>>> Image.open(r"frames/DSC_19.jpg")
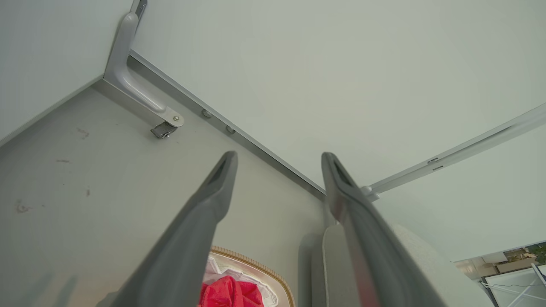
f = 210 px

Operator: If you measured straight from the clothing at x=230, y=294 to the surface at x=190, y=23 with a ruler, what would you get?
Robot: roughly 0.602m
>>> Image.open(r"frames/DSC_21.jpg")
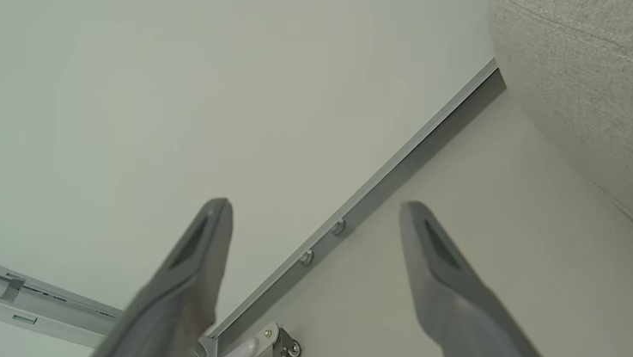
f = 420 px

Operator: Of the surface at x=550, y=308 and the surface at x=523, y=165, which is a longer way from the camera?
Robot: the surface at x=523, y=165
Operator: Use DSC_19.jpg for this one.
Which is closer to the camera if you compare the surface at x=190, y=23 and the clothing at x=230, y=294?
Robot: the clothing at x=230, y=294
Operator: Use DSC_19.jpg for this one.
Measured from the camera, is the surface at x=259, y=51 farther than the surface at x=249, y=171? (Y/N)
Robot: N
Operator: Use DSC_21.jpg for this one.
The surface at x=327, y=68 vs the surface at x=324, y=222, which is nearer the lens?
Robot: the surface at x=327, y=68
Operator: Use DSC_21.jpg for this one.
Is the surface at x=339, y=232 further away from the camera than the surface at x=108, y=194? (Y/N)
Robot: Y
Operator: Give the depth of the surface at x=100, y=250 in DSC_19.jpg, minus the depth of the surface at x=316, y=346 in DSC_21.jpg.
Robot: -0.406m
